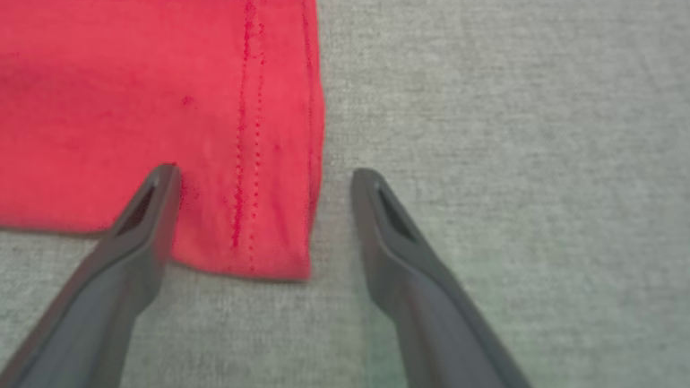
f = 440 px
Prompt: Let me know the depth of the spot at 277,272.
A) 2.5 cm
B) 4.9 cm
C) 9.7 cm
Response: C) 9.7 cm

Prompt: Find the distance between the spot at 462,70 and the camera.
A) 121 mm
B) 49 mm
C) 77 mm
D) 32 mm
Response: A) 121 mm

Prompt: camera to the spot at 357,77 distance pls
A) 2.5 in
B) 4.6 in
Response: B) 4.6 in

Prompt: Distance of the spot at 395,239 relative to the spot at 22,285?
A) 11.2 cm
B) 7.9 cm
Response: B) 7.9 cm

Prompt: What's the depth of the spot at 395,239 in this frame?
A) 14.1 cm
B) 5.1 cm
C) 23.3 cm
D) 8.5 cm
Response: D) 8.5 cm

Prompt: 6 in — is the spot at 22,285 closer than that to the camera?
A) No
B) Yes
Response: B) Yes

